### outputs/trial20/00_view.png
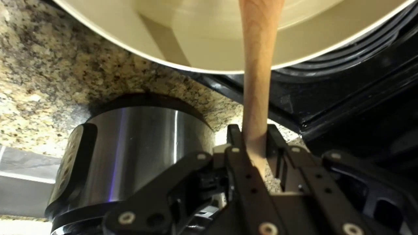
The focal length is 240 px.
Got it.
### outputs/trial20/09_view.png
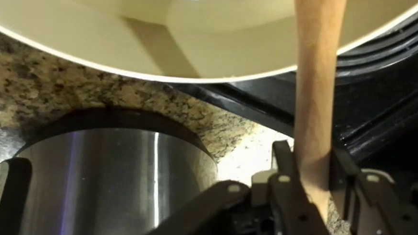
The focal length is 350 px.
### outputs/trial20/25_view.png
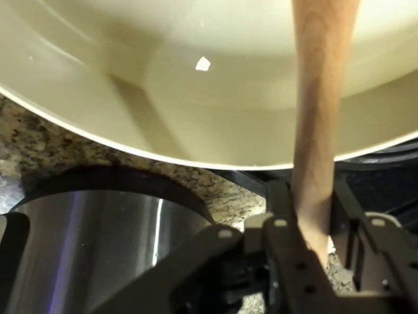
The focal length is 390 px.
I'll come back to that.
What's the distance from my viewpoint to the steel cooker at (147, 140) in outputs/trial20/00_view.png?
317 mm
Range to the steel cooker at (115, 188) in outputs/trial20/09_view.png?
315 mm
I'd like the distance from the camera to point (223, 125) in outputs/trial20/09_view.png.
433 mm
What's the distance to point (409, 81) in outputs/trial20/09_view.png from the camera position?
320 mm
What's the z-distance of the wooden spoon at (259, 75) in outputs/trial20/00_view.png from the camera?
147 mm
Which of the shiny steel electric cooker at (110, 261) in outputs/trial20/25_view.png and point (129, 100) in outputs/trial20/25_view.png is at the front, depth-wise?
point (129, 100) in outputs/trial20/25_view.png
